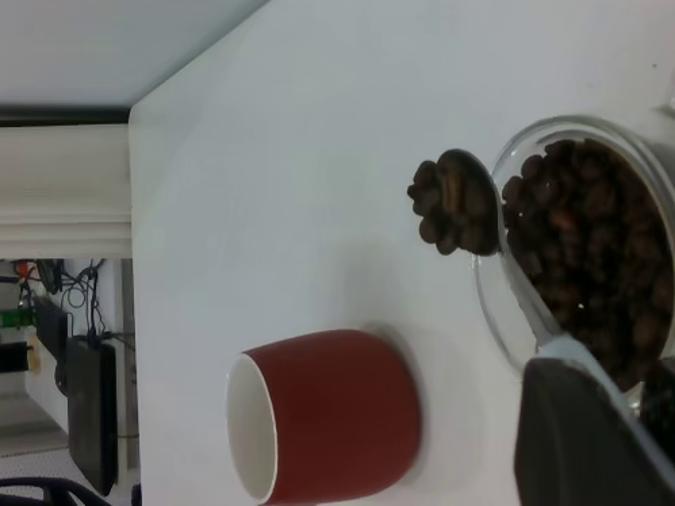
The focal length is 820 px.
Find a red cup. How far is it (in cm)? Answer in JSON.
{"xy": [322, 403], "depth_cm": 42.1}
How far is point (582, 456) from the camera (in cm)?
9.5
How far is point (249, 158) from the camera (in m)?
0.669
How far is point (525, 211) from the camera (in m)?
0.261
